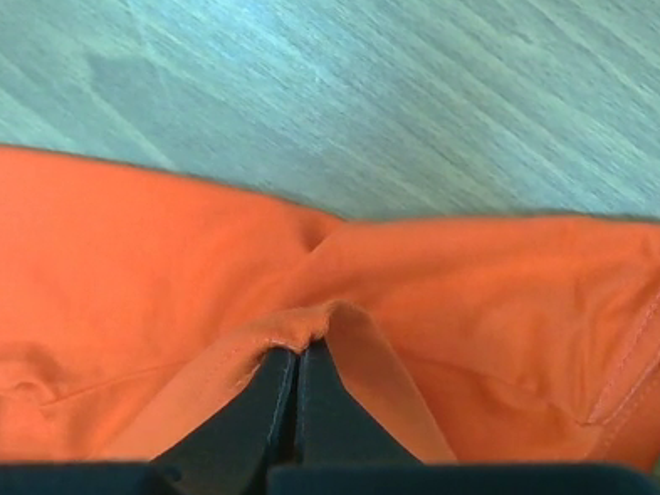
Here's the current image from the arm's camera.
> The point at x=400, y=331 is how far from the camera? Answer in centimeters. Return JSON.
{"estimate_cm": 23}
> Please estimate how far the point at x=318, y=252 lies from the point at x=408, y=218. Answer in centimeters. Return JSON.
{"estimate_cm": 4}
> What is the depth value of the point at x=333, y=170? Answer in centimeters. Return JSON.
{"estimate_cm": 24}
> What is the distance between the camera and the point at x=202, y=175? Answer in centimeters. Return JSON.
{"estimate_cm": 25}
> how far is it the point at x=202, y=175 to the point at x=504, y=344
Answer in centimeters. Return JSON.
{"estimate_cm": 13}
